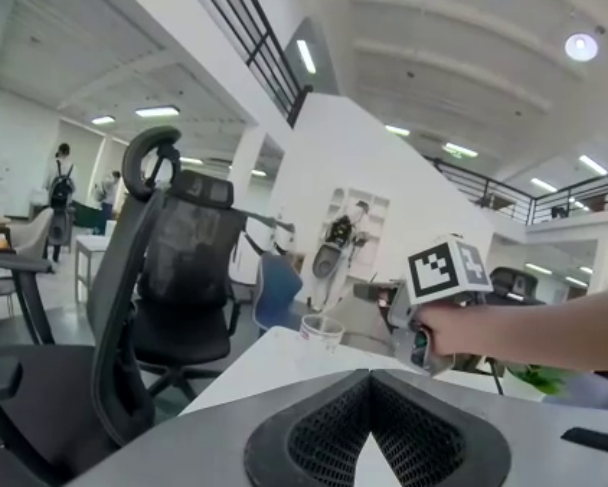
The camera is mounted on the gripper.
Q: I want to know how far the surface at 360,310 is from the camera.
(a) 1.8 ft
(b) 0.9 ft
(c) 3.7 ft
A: (c) 3.7 ft
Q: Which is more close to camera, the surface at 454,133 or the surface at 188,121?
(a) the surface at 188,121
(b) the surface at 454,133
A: (a) the surface at 188,121
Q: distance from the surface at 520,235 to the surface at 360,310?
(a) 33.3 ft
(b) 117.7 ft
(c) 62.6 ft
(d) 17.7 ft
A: (d) 17.7 ft
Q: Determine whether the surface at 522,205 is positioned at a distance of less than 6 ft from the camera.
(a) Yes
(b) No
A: (b) No
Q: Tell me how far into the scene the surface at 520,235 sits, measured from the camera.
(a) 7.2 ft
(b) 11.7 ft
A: (b) 11.7 ft
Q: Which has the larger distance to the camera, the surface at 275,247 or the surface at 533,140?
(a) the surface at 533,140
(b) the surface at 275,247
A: (a) the surface at 533,140
